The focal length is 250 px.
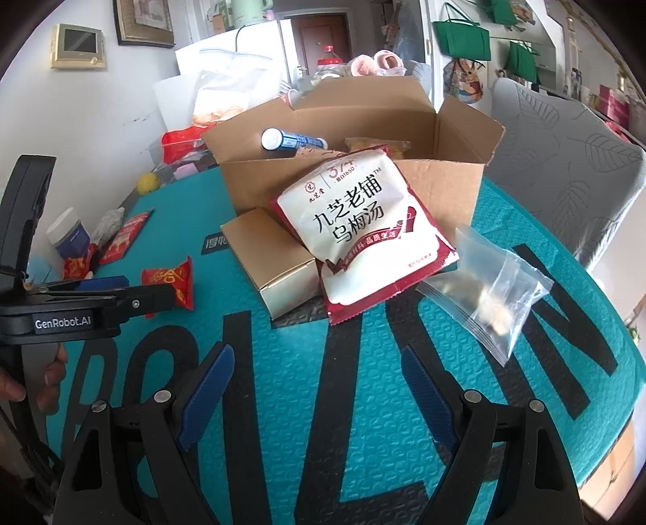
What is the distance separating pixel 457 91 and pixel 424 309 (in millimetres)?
2066

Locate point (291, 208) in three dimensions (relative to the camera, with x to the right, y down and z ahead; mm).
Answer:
(-19, -50, 178)

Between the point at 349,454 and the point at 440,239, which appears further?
the point at 440,239

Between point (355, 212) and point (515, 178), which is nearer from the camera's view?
point (355, 212)

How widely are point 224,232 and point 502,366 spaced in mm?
249

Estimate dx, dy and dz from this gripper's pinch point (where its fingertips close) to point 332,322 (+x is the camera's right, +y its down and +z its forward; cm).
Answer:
(0.9, -0.4, 4.6)

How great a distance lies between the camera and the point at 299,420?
5.18 inches

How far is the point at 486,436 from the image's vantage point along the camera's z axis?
47 mm

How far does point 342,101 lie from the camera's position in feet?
1.121

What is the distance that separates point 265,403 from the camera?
0.462 feet

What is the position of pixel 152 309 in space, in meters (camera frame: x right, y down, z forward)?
(-0.109, 0.022, 0.136)

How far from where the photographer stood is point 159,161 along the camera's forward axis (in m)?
0.430

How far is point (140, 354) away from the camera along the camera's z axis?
173 mm

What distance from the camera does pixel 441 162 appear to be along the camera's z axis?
153 mm

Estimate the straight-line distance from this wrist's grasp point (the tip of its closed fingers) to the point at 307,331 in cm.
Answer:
4.6

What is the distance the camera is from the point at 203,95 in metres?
0.446

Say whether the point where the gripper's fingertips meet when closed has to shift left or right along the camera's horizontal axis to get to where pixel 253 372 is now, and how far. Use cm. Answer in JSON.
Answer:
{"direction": "left", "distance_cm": 4.5}

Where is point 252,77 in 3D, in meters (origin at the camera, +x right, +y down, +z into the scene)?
(-0.161, -0.485, 0.449)

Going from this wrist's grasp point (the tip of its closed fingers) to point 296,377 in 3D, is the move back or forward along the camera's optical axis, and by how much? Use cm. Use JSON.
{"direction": "forward", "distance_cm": 2.2}

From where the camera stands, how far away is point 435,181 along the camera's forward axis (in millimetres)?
166

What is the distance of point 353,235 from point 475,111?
0.641 ft

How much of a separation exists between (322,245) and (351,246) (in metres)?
0.022

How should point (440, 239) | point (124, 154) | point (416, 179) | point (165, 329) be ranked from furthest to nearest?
point (124, 154)
point (165, 329)
point (416, 179)
point (440, 239)

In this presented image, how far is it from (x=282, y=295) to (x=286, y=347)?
37 millimetres

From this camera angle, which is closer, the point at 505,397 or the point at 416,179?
the point at 505,397

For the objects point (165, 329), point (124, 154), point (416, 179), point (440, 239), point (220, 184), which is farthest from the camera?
point (124, 154)

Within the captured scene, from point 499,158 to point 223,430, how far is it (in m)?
0.675
